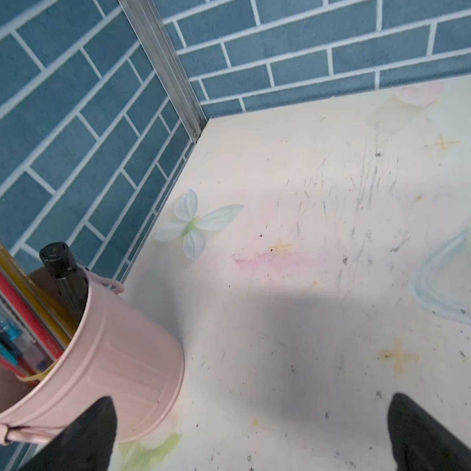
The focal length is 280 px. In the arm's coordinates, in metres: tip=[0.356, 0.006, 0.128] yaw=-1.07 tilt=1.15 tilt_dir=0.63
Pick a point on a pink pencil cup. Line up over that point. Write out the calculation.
Pink pencil cup: pixel (121, 358)
Spot straight below the gripper: (307, 427)
Offset right in the picture ~ -0.110 m
Offset up in the picture ~ 0.034 m
Picture right, in the arm's axes = (cos(yaw), sin(yaw)) = (cos(-1.07), sin(-1.07)) = (0.480, -0.877)
Picture up, in the arm's axes = (-sin(yaw), cos(yaw)) = (0.877, 0.480)
Move = offset right * picture right + offset up * picture up = -0.110 * (0.480, -0.877) + 0.034 * (0.877, 0.480) = (-0.023, 0.113) m
Target = tip + move = (0.356, 0.006) + (-0.023, 0.113) = (0.333, 0.119) m
Length of the move = sqrt((-0.023)**2 + 0.113**2) = 0.115 m
Lined up to begin with (within 0.02 m)? 0.115 >= 0.02, so no
